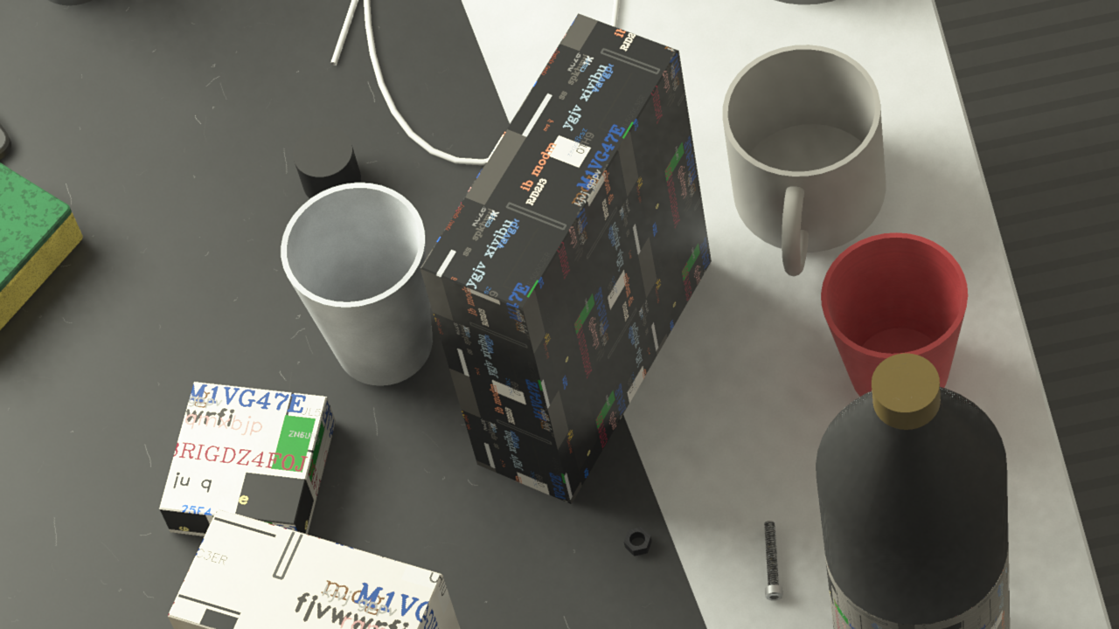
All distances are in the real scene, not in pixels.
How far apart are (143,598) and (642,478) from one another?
0.907 feet

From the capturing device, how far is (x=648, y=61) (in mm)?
1777

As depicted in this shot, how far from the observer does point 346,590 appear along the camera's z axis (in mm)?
1794

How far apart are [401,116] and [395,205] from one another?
0.155 metres

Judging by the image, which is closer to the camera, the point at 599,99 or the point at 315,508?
the point at 599,99

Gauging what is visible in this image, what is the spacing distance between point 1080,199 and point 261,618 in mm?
1158

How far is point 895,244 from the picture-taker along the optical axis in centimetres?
186.1

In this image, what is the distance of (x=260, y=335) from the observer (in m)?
1.967

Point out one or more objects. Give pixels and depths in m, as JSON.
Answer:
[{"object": "bottle", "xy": [914, 507], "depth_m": 1.580}, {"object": "box", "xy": [571, 257], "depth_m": 1.746}]

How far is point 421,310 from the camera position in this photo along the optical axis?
1895 millimetres

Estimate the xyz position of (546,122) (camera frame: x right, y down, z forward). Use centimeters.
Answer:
(-0.6, -9.7, 176.5)

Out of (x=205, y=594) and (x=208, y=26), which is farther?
(x=208, y=26)

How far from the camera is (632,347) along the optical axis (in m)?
1.885

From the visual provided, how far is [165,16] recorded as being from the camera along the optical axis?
208.8 cm

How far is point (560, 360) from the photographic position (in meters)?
1.788

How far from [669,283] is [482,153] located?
0.554ft

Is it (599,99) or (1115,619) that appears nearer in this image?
(599,99)

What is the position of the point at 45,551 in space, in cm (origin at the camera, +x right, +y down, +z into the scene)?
(-28.1, 13.0, 191.2)
